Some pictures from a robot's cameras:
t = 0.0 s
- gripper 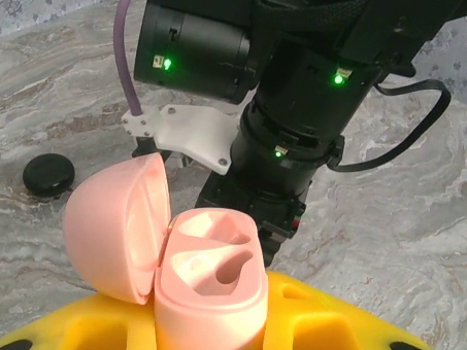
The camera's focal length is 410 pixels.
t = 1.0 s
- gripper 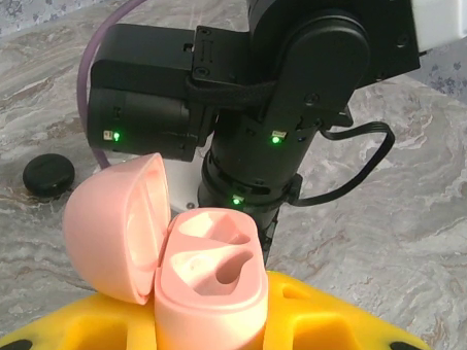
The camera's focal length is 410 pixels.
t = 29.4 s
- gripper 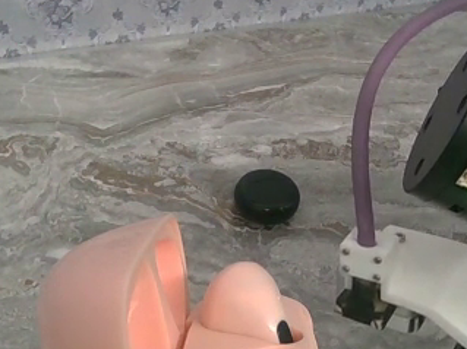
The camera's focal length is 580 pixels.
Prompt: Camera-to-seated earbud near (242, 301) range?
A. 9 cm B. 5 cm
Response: A. 9 cm

